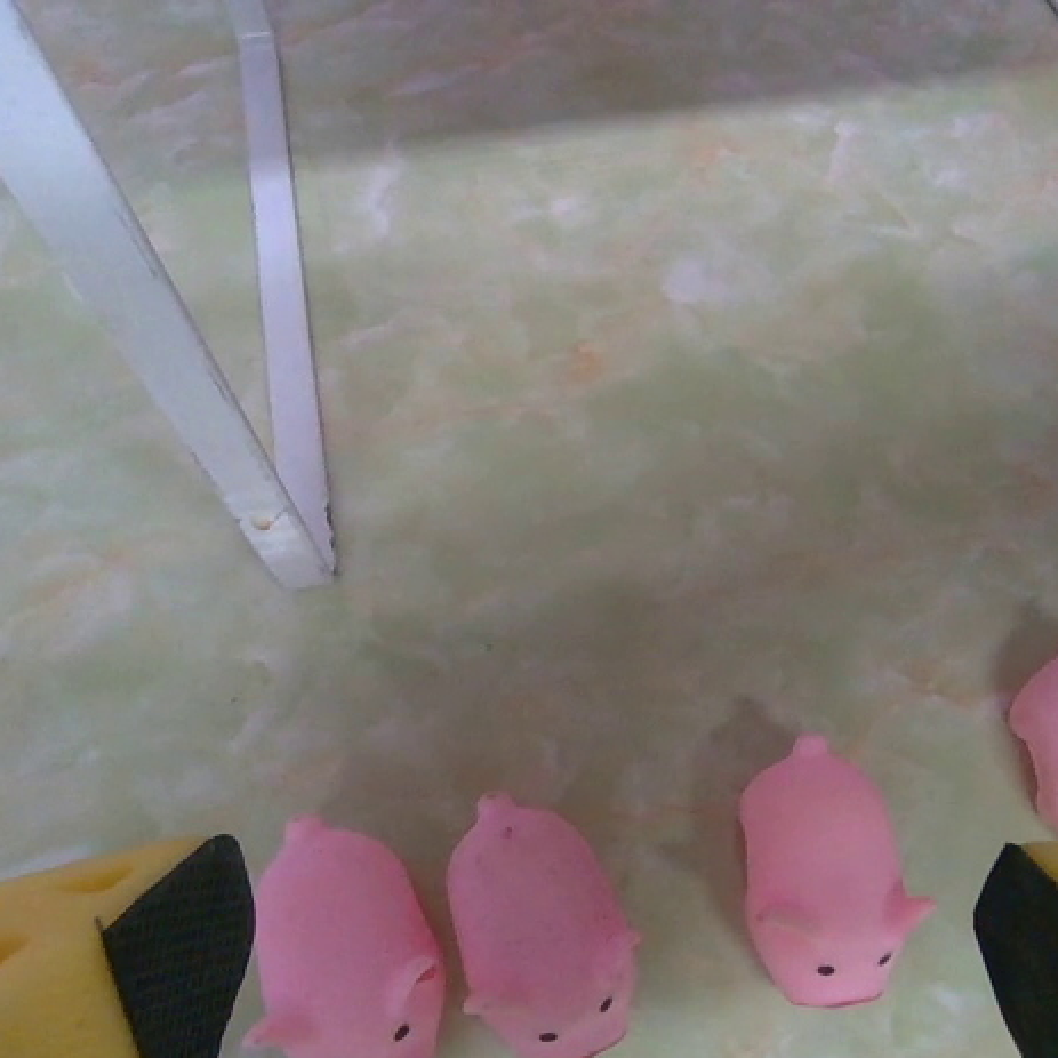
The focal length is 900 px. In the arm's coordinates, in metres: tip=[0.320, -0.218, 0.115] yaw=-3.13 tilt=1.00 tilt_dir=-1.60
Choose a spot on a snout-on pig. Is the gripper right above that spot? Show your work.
Snout-on pig: pixel (832, 915)
Going straight down, the gripper lands at: (592, 908)
Gap right in the picture ≈ 0.043 m
Gap up in the picture ≈ 0.000 m
Picture right, in the arm's axes = (cos(yaw), sin(yaw)) = (cos(-3.13), sin(-3.13)) = (-1.000, -0.012)
Picture up, in the arm's axes = (-sin(yaw), cos(yaw)) = (0.012, -1.000)
Move = gap right × picture right + gap up × picture up = 0.043 × (-1.000, -0.012) + 0.000 × (0.012, -1.000) = (-0.043, -0.001) m
New position = tip + move = (0.320, -0.218) + (-0.043, -0.001) = (0.277, -0.219) m
Length of the move = √((-0.043)² + (-0.001)²) = 0.043 m
Lined up (within 0.02 m)? 0.043 ≥ 0.02, so no
